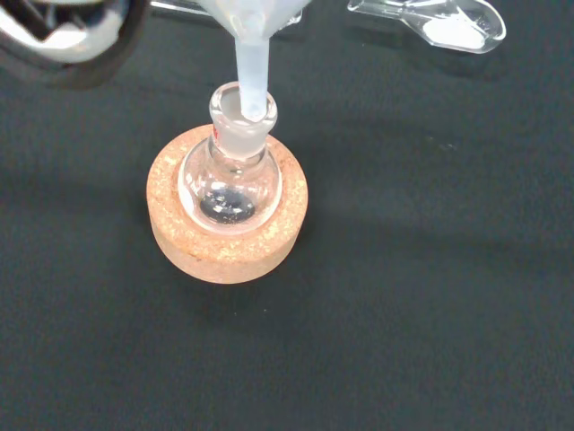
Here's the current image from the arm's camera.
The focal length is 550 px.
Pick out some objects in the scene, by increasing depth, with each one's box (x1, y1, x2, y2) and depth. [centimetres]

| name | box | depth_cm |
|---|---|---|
| clear glass flask | [178, 83, 282, 235] | 24.5 |
| cork ring stand | [146, 125, 308, 284] | 25.0 |
| clear glass weighing funnel | [348, 0, 506, 54] | 37.4 |

